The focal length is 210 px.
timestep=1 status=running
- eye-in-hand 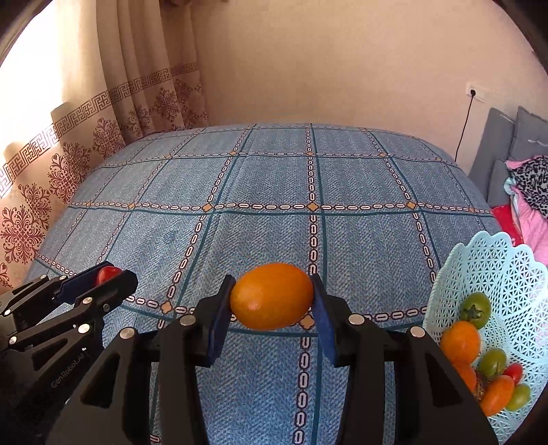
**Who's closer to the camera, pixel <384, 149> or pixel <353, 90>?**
Pixel <384, 149>

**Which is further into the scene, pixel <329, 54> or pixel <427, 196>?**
Pixel <329, 54>

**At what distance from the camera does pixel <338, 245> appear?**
19.9 cm

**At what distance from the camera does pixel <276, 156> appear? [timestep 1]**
32.1 cm

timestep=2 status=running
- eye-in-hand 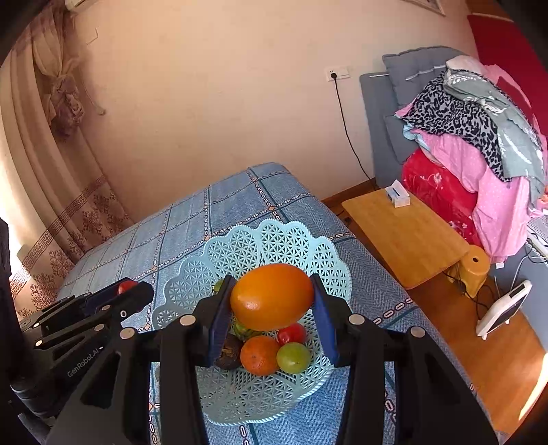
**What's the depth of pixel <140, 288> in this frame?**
13.4 cm

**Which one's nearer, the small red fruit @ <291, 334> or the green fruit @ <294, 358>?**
The green fruit

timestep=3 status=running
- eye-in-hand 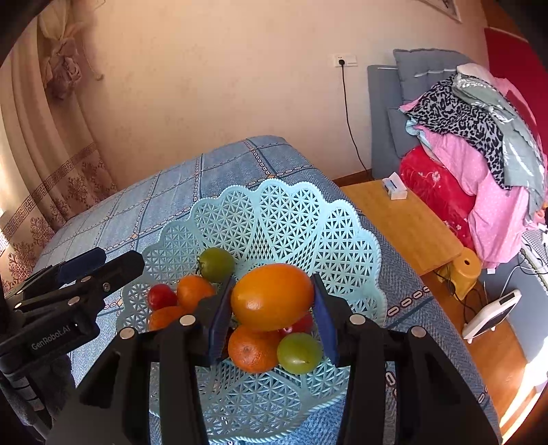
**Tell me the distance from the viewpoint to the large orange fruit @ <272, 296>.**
9.3 cm

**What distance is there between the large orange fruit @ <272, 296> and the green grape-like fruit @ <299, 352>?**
4.3 cm

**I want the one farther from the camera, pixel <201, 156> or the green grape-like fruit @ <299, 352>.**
Pixel <201, 156>

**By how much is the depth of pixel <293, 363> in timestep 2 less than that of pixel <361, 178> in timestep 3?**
134.4 cm

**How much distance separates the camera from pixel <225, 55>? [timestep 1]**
75.2 cm

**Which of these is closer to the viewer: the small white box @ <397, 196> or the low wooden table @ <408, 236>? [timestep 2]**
The low wooden table

